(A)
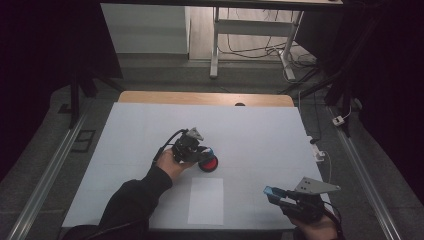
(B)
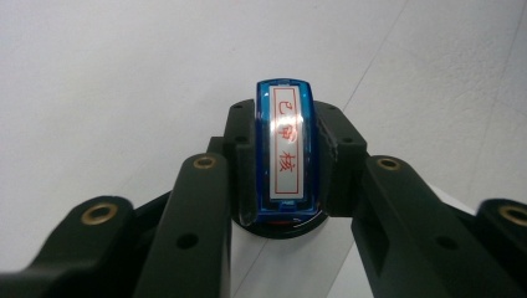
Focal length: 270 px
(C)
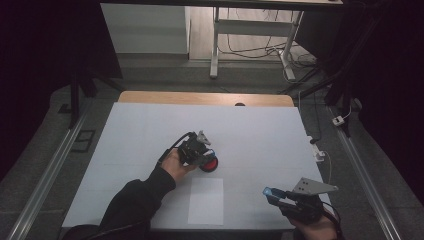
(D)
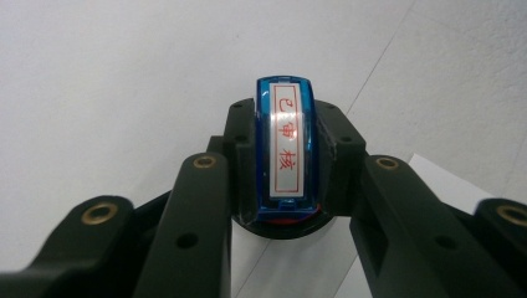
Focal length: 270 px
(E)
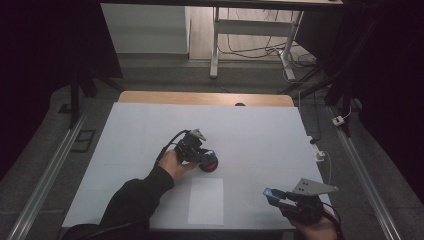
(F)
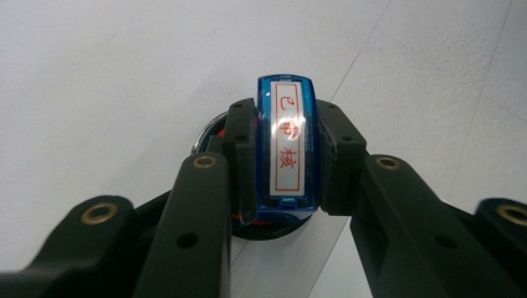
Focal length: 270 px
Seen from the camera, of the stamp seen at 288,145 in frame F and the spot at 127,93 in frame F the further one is the spot at 127,93 in frame F.
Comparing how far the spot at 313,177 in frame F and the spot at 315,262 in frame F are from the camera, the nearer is the spot at 313,177 in frame F.
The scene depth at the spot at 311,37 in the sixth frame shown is 18.3cm.
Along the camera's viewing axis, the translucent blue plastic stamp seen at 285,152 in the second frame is 9.8cm out.
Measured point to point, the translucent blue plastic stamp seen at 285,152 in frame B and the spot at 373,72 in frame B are 13.0cm apart.
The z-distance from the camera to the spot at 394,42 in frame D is 17.1cm.
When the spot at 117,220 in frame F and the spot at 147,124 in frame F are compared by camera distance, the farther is the spot at 147,124 in frame F.
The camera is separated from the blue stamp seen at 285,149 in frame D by 9.8cm.
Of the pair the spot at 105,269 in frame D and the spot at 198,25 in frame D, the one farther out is the spot at 198,25 in frame D.
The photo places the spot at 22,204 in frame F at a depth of 11.9cm.
